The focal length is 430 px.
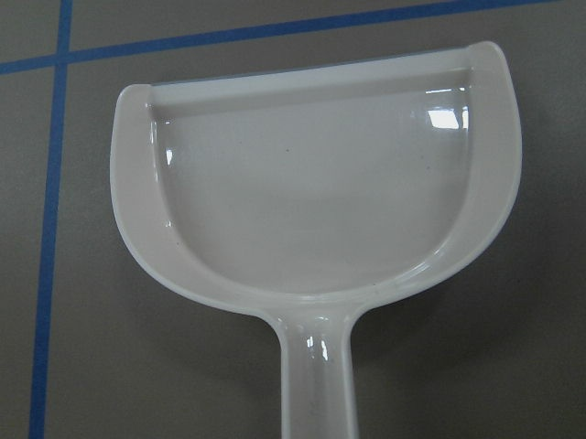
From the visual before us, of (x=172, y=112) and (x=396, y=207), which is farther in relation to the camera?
(x=172, y=112)

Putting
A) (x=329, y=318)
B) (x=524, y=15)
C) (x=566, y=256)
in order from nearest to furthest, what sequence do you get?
(x=329, y=318) < (x=566, y=256) < (x=524, y=15)

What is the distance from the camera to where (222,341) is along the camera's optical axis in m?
0.256

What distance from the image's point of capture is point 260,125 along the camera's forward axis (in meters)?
0.277

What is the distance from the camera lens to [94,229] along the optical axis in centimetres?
28.4

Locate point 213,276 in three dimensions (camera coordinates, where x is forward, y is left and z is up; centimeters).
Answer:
(25.3, 4.7, -3.2)

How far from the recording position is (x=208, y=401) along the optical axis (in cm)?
25.0

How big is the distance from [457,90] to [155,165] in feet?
0.653

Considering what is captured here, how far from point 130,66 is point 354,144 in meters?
0.175

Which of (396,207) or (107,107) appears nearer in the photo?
(396,207)

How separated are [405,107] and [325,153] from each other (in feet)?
0.192

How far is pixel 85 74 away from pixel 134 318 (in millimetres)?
183

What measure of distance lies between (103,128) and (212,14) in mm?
115

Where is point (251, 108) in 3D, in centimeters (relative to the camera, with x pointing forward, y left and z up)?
(28.1, 2.8, 7.5)

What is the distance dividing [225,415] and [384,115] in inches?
8.08

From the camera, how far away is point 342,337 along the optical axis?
214 mm

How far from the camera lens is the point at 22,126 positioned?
309 millimetres

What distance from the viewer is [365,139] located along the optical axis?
10.51 inches

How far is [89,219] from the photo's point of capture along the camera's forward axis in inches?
11.24

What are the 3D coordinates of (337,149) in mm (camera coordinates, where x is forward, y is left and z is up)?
(268, -28, 46)

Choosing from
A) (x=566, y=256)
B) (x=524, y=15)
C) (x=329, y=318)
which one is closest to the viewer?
(x=329, y=318)

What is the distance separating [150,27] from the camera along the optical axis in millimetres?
315

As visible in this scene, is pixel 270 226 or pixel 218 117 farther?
pixel 218 117
